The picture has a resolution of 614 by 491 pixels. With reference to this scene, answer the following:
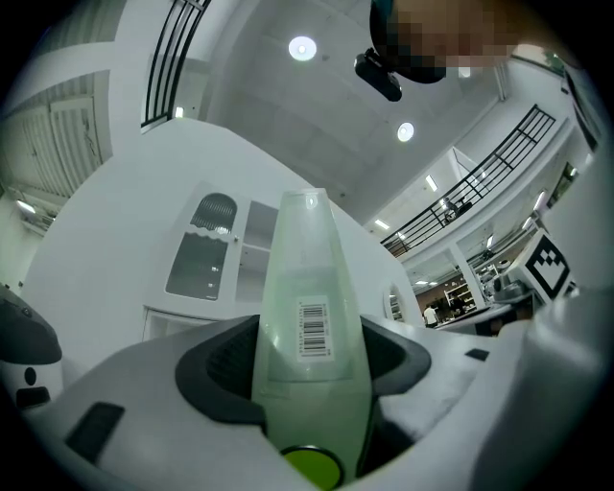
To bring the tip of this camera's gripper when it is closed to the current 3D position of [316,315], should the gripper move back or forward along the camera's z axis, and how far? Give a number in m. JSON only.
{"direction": "back", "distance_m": 0.022}

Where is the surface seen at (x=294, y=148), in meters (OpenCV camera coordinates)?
(-0.384, -2.924, 3.919)

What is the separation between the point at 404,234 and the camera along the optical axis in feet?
14.334

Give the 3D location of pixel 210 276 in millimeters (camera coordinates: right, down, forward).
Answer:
(-346, 117, 461)

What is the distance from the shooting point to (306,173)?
180.49 inches

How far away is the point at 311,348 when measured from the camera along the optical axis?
7.4 centimetres

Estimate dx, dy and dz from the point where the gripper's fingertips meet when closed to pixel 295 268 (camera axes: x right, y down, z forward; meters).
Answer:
(-0.017, -0.034, 0.002)

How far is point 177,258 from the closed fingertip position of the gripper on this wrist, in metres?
0.564

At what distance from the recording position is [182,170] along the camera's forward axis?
88.3cm

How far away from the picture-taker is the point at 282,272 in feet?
0.364

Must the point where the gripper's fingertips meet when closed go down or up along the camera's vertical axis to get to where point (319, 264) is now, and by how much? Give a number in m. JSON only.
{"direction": "up", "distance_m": 0.038}

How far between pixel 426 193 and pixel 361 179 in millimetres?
2579

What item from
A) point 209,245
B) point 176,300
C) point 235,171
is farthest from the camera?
point 235,171

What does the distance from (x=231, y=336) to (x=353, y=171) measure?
18.020ft

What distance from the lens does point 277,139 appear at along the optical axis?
3.659 metres

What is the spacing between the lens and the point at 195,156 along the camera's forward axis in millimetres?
1044

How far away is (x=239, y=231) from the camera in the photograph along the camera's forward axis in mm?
621

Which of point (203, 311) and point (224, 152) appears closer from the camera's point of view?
point (203, 311)

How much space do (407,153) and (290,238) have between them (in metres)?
5.548

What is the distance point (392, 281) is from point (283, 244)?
2.097 metres

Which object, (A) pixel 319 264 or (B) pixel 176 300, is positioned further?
(B) pixel 176 300

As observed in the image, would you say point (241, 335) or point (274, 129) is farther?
point (274, 129)

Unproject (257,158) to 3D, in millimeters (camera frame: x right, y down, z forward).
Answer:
(-626, -1094, 1640)

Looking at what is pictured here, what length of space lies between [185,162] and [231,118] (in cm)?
352.6

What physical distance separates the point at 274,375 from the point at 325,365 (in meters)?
0.030

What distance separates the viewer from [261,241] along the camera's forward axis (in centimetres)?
96.1

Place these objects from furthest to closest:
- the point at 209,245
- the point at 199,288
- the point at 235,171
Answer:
1. the point at 235,171
2. the point at 209,245
3. the point at 199,288
